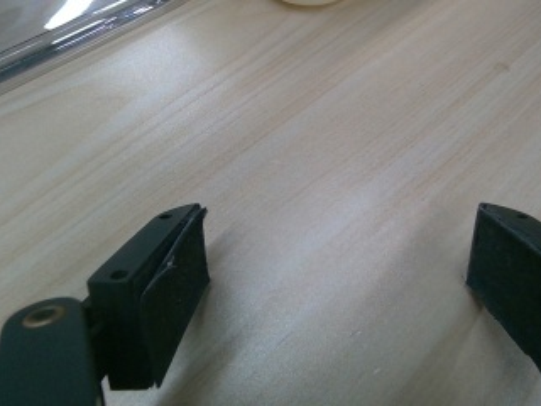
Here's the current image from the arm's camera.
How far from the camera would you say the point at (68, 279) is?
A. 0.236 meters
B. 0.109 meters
B
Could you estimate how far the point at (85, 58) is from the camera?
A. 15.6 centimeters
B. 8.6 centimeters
A
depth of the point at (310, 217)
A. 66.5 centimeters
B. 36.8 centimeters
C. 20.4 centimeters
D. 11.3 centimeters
D
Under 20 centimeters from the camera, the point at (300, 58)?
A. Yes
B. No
A
